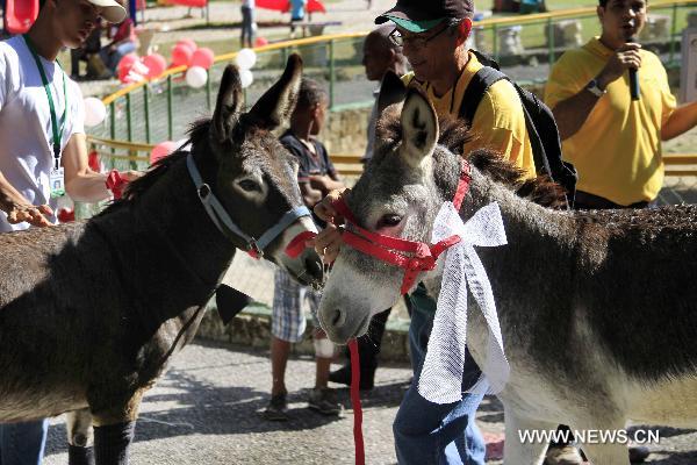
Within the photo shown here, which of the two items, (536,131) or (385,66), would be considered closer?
(536,131)

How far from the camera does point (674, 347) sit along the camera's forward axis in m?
3.81

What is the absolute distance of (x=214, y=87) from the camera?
13945 millimetres

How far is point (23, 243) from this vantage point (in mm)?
4602

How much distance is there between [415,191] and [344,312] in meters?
0.50

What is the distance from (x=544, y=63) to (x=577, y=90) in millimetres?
12981

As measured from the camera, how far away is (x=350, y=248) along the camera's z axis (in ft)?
12.9

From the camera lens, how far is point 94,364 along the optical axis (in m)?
4.54

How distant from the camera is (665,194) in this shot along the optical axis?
316 inches

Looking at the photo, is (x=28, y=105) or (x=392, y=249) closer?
(x=392, y=249)

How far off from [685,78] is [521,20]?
11138 millimetres

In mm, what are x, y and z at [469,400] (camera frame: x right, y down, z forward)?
(503, 696, 4559)

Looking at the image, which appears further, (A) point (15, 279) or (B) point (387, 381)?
(B) point (387, 381)

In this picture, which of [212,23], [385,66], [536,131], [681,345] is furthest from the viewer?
[212,23]

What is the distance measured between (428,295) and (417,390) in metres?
0.40

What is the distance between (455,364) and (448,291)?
26 cm

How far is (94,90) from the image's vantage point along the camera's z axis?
19.5m

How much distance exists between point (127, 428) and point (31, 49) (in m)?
1.81

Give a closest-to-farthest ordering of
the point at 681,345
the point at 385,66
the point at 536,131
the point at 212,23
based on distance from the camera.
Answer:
1. the point at 681,345
2. the point at 536,131
3. the point at 385,66
4. the point at 212,23

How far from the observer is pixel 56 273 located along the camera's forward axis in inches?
180

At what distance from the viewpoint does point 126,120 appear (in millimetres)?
11266

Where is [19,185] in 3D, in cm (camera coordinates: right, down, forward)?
(-153, -22, 511)

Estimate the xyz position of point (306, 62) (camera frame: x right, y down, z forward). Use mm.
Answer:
(-664, -2665, 17219)
